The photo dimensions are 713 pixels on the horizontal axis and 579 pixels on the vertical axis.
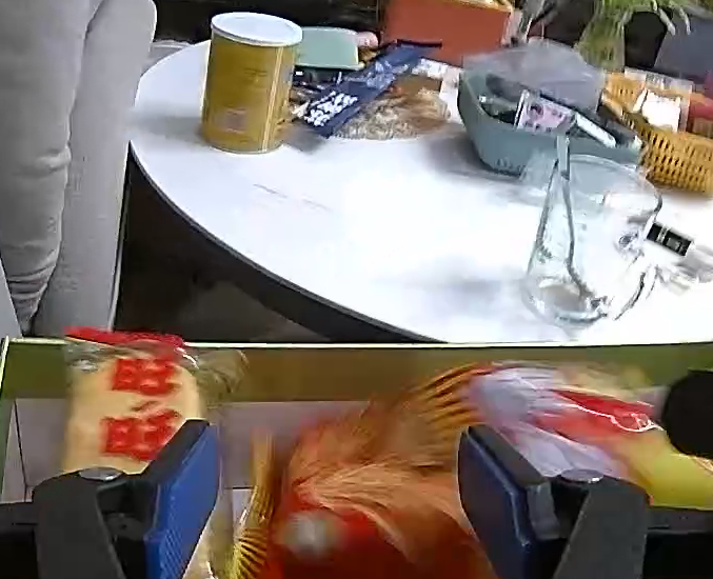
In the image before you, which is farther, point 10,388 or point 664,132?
point 664,132

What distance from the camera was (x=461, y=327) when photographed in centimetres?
55.6

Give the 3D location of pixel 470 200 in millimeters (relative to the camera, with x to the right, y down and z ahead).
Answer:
(106, -82, 724)

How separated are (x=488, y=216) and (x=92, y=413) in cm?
55.3

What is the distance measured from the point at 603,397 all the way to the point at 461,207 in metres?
0.505

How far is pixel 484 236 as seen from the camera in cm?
67.2

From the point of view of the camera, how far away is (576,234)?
563mm

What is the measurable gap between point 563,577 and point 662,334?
568 mm

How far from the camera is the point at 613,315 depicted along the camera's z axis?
60.3 cm

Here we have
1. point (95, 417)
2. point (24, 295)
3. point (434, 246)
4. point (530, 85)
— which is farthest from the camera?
point (530, 85)

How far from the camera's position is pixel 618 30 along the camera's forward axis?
102.3cm

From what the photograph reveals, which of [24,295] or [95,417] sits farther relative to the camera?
[24,295]

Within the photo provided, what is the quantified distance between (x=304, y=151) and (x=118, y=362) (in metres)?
0.556

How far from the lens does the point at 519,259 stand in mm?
651

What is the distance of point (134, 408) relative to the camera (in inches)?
7.58

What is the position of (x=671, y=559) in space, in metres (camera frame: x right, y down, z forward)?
(0.041, 0.035, 0.092)

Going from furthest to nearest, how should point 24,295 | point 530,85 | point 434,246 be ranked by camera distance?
point 530,85, point 434,246, point 24,295

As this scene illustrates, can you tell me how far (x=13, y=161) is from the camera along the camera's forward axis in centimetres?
36.2

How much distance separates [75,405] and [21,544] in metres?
0.111

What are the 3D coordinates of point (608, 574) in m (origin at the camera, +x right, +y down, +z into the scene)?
(0.027, 0.031, 0.078)

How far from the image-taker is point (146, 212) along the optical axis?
0.645 meters

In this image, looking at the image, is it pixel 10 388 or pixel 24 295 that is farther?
pixel 24 295

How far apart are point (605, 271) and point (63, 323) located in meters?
0.397
